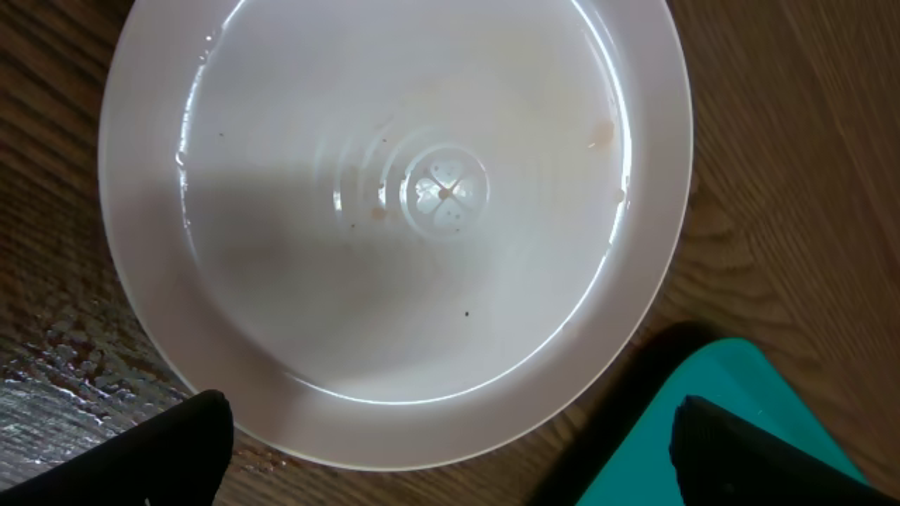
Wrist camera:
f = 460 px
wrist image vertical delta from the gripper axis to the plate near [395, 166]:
Up: 3.0 cm
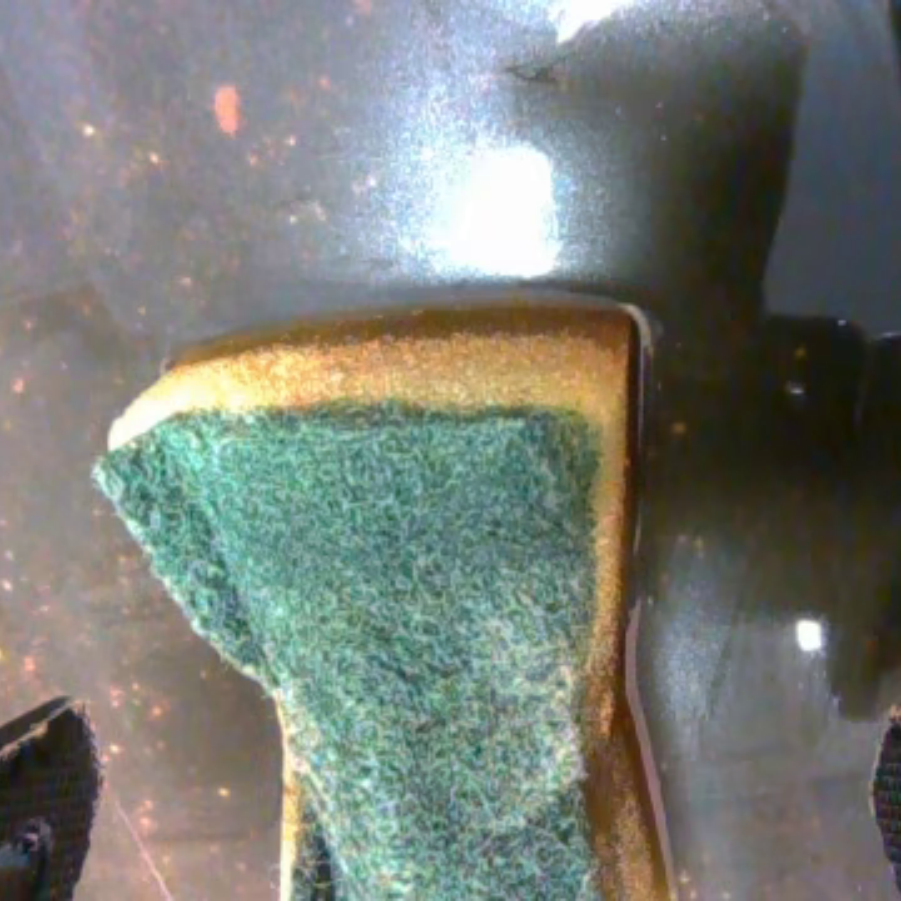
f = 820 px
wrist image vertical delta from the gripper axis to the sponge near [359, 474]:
Up: 3.1 cm
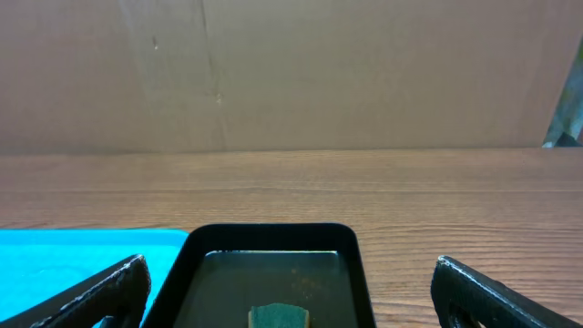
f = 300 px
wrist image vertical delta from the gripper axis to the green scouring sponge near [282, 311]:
Down: 15.0 cm
